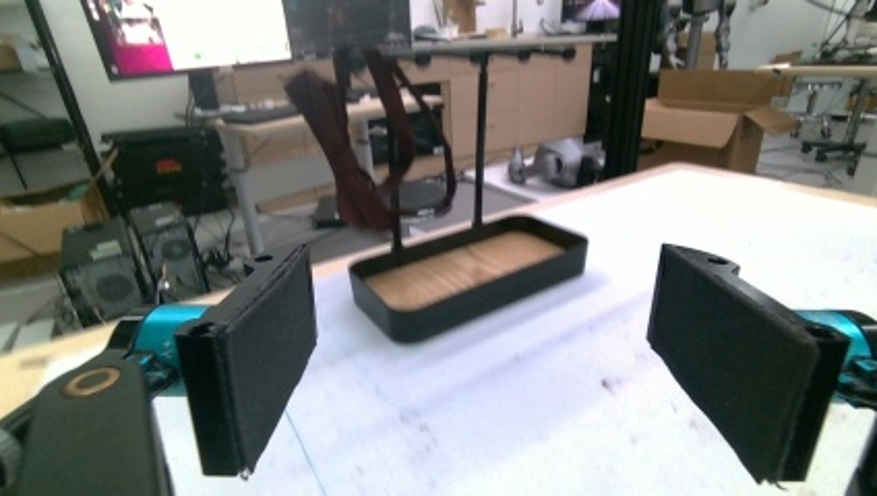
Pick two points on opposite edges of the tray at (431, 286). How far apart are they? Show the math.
Actual size ~ 20.9 cm
Opposite edges: (361, 309), (586, 238)
Size in the image = sqrt((586 - 361)**2 + (309 - 238)**2) = 236 px
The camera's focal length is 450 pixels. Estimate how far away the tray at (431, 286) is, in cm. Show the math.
Distance from the camera = focal length * actual size / size in the image = 450 * 20.9 / 236 = 39.9 cm
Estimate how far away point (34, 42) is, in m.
2.202
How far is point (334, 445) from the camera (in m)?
0.245
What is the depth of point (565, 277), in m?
0.392
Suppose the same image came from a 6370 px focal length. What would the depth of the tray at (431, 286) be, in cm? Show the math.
Distance from the camera = focal length * actual size / size in the image = 6370 * 20.9 / 236 = 564.1 cm
